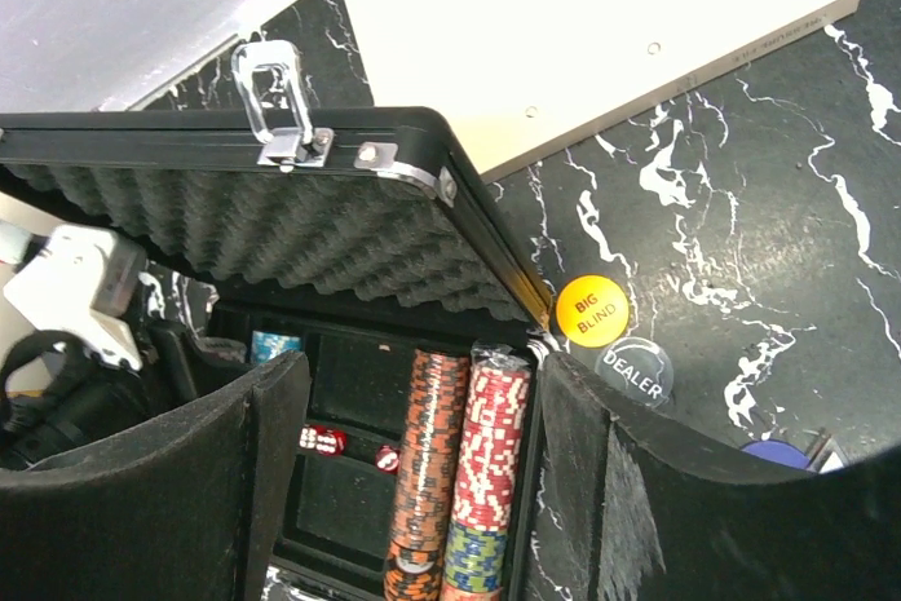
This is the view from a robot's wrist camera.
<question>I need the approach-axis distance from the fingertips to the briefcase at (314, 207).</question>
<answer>4.6 inches</answer>
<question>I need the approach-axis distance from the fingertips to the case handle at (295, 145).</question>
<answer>3.1 inches</answer>
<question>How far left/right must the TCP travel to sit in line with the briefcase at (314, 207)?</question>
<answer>2.1 inches left</answer>
